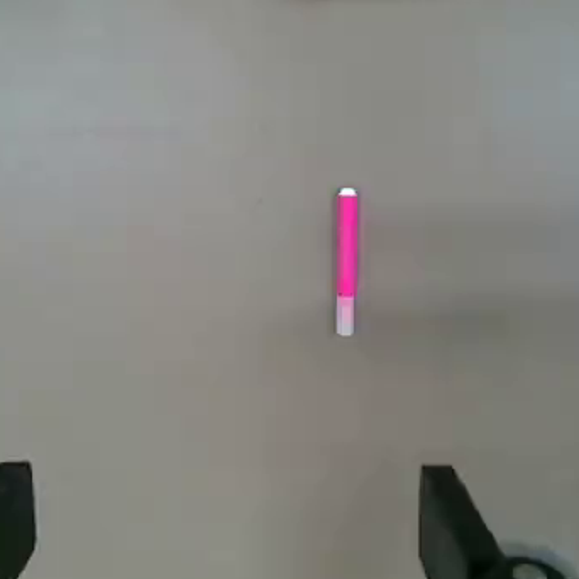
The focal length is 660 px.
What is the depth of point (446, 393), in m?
0.62
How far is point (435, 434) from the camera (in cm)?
62.3
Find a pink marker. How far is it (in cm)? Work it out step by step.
Pixel: (347, 197)
Opposite edges: (345, 336), (348, 188)
Apparent size = sqrt((348 - 345)^2 + (336 - 188)^2) = 148 px
Physical size: about 13.3 cm
Distance from the camera = focal length * physical size / apparent size = 660 * 13.3 / 148 = 59.3 cm
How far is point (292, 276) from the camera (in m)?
0.60
